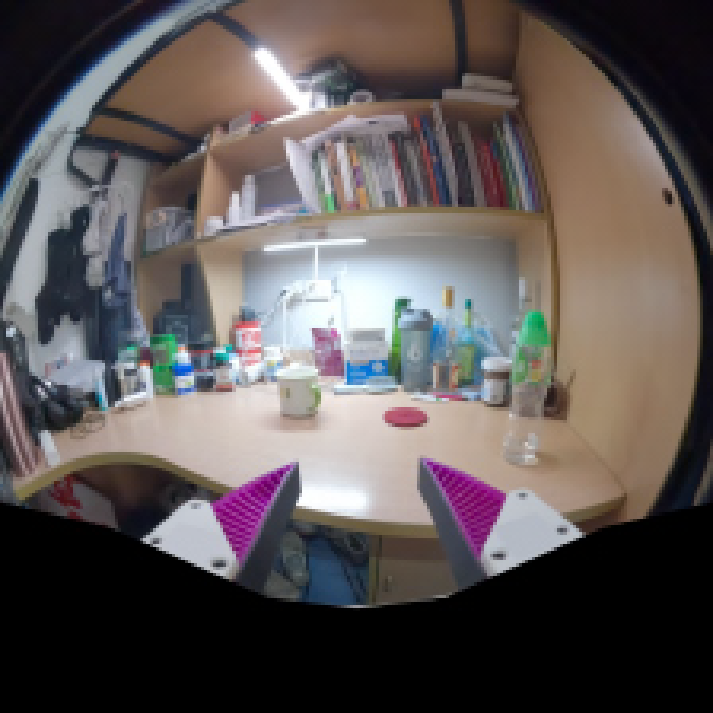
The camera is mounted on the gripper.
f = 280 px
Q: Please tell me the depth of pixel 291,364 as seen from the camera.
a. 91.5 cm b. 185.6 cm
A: a
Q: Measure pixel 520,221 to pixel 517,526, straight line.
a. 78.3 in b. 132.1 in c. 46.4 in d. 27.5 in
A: d
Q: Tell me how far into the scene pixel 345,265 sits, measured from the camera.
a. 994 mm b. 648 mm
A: a
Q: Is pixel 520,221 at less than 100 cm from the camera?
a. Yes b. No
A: a
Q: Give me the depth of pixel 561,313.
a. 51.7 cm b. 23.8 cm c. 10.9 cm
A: a
